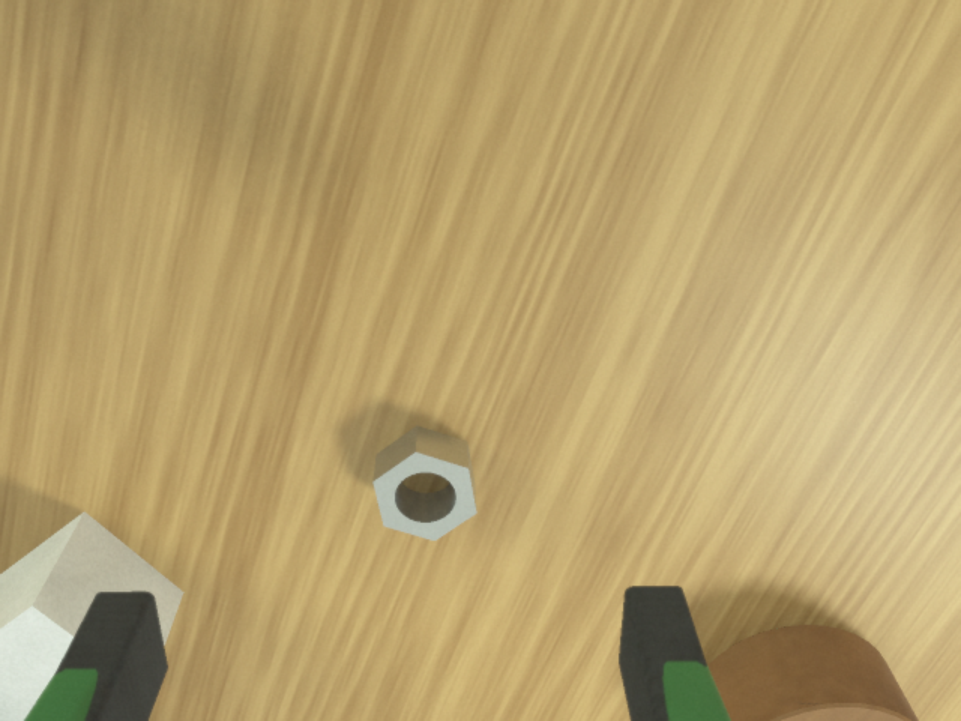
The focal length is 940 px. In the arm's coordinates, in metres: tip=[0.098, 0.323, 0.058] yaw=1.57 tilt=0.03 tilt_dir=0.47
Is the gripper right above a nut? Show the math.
Nut: pixel (425, 506)
Where the gripper would land: (408, 392)
Offset right in the picture ≈ 0.003 m
Offset up in the picture ≈ -0.025 m
Picture right, in the arm's axes = (cos(yaw), sin(yaw)) = (cos(1.57), sin(1.57)) = (0.001, 1.000)
Picture up, in the arm's axes = (-sin(yaw), cos(yaw)) = (-1.000, 0.001)
Move = offset right × picture right + offset up × picture up = 0.003 × (0.001, 1.000) + (-0.025) × (-1.000, 0.001) = (0.025, 0.003) m
Target = tip + move = (0.098, 0.323) + (0.025, 0.003) = (0.123, 0.326) m
Distance to move = √(0.025² + 0.003²) = 0.025 m
Lined up (within 0.02 m)? 0.025 ≥ 0.02, so no
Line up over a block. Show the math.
Block: pixel (60, 603)
Where the gripper would land: (408, 392)
Offset right in the picture ≈ -0.067 m
Offset up in the picture ≈ -0.031 m
Picture right, in the arm's axes = (cos(yaw), sin(yaw)) = (cos(1.57), sin(1.57)) = (0.001, 1.000)
Picture up, in the arm's axes = (-sin(yaw), cos(yaw)) = (-1.000, 0.001)
Move = offset right × picture right + offset up × picture up = -0.067 × (0.001, 1.000) + (-0.031) × (-1.000, 0.001) = (0.031, -0.067) m
Target = tip + move = (0.098, 0.323) + (0.031, -0.067) = (0.129, 0.256) m
Distance to move = √(0.031² + (-0.067)²) = 0.074 m
Lined up already (within 0.02 m)? 0.074 ≥ 0.02, so no
